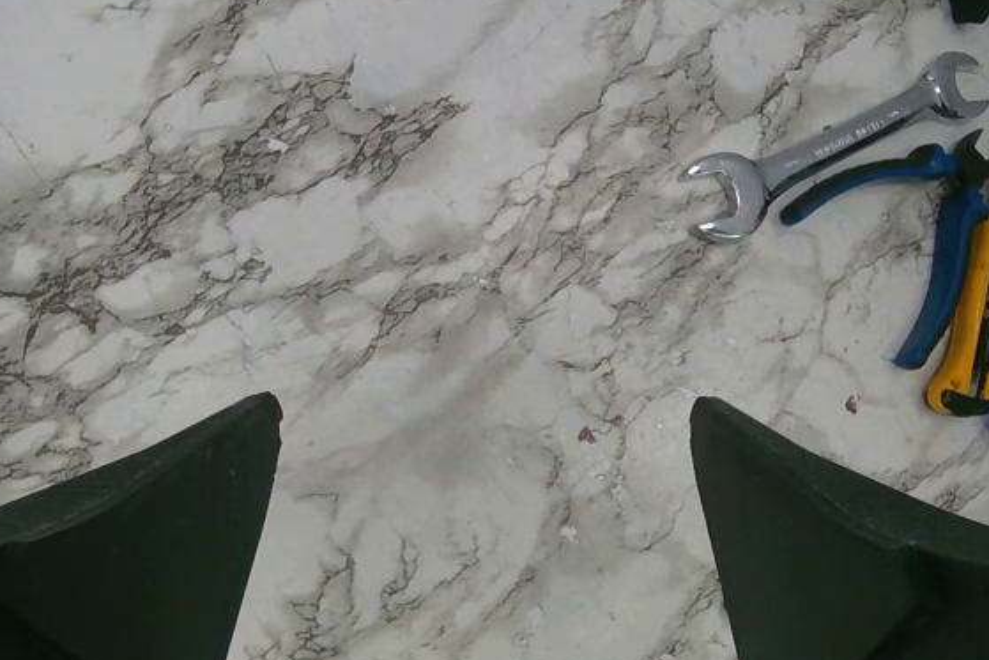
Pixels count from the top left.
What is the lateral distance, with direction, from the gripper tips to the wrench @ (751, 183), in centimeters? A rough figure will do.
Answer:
My estimate is 13 cm to the right.
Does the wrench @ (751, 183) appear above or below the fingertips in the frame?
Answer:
The wrench @ (751, 183) appears above the fingertips in the frame.
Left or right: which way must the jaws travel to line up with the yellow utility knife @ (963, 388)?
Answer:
I'm going with right.
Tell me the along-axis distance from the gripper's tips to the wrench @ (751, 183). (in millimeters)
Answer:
Something like 210 mm.
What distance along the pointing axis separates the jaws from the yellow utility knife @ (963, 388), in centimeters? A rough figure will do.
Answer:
Roughly 13 cm.
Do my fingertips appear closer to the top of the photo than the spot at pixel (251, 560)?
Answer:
Yes.
